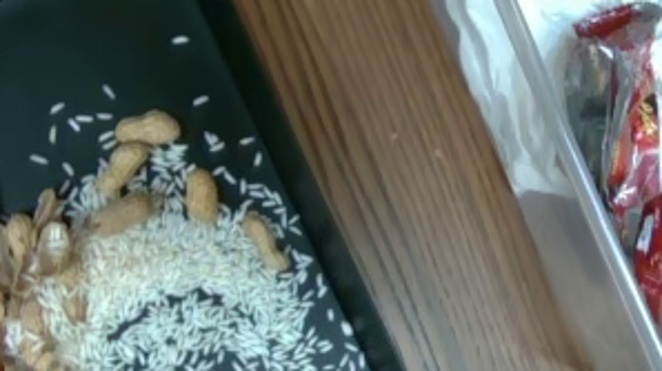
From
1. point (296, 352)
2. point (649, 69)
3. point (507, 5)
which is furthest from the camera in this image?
point (296, 352)

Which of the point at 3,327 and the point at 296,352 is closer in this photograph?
the point at 3,327

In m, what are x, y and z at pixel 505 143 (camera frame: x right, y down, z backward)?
(0.082, -0.020, -0.333)

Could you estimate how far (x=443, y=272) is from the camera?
0.336m

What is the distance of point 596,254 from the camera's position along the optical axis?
0.253 metres

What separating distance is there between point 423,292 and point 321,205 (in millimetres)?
65

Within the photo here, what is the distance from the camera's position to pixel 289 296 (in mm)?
323

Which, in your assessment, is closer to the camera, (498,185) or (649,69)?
(649,69)

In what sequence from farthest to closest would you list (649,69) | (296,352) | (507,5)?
1. (296,352)
2. (649,69)
3. (507,5)

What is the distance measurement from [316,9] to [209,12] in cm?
4.7

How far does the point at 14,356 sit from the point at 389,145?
0.590 feet

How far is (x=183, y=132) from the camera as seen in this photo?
320 millimetres

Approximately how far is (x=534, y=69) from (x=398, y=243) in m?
0.115

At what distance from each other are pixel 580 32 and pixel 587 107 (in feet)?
0.109

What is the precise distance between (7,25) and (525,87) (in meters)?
0.212

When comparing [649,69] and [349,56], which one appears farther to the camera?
[349,56]

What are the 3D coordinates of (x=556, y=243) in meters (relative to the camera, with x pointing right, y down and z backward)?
(0.107, 0.027, -0.331)

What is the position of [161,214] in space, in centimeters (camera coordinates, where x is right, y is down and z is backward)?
(-7.1, 1.3, -31.5)

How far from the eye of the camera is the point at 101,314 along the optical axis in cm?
30.8

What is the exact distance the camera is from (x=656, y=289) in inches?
11.84

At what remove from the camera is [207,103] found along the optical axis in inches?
12.68

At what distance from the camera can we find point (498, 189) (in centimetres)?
34.1

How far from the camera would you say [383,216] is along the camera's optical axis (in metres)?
0.333
